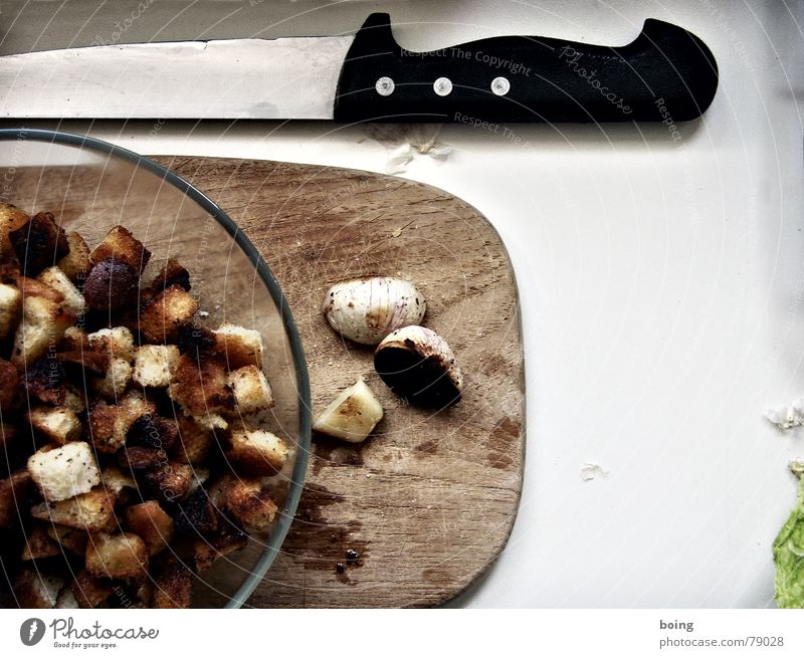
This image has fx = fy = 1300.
The black knife handle appears at a camera distance of 0.437 m.
The peeled garlic clove @ (373, 307) has a depth from the camera of 0.413 m.
The camera is separated from the toasted bread cube @ (80, 511) by 0.366 m.
The distance from the camera to point (573, 490) is 0.433 m.
Point (62, 163) has a depth from the camera of 0.415 m.
The camera is separated from point (236, 50) by 0.437 m.
Point (109, 34) has a depth from the camera of 0.444 m.
